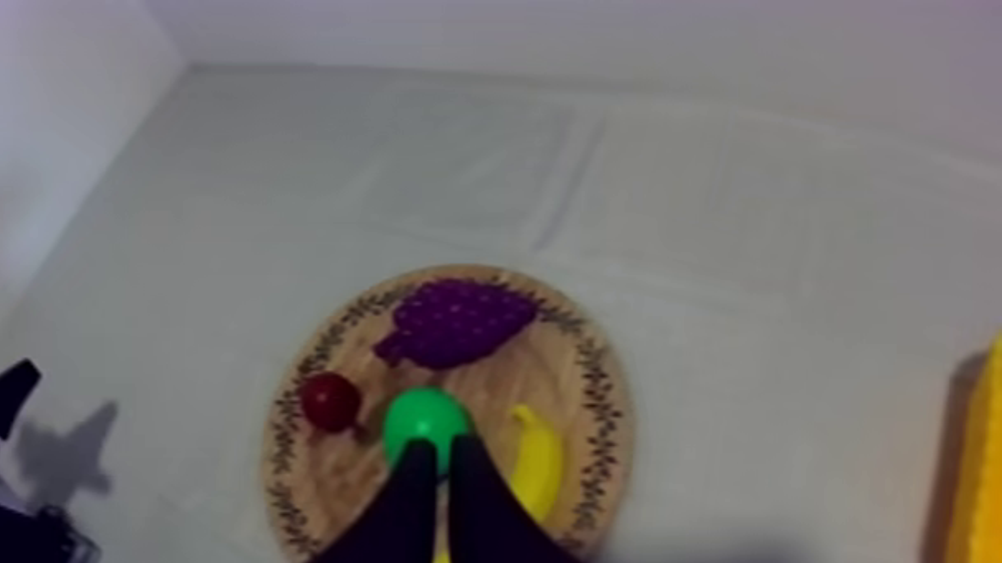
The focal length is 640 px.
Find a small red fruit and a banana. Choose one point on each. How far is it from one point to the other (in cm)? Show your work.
Small red fruit: pixel (330, 395), depth: about 49.2 cm
Banana: pixel (538, 469), depth: about 42.0 cm
Gap across the image: about 16.0 cm
Depth gap = 49.2 - 42.0 = 7.2 cm
Distance = sqrt(gap across the image^2 + depth gap^2) = sqrt(16.0^2 + 7.2^2) = 17.5 cm
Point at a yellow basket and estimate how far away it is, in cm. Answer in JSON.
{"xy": [973, 550], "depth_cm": 25.3}
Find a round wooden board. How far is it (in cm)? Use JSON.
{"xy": [554, 371], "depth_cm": 48.6}
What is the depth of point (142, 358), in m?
0.64
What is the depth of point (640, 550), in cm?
40.7
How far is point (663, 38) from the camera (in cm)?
56.4
